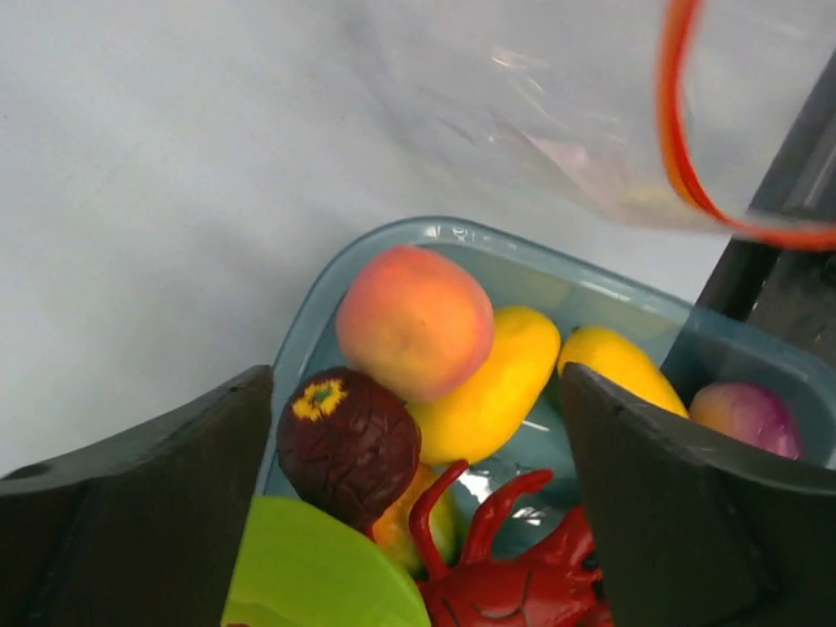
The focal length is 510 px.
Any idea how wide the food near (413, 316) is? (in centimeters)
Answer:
7.0 centimeters.
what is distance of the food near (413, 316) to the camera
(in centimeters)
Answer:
22.2 centimeters.
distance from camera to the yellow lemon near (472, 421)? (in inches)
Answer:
10.7 inches.
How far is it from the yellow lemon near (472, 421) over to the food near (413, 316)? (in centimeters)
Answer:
8.2 centimeters.
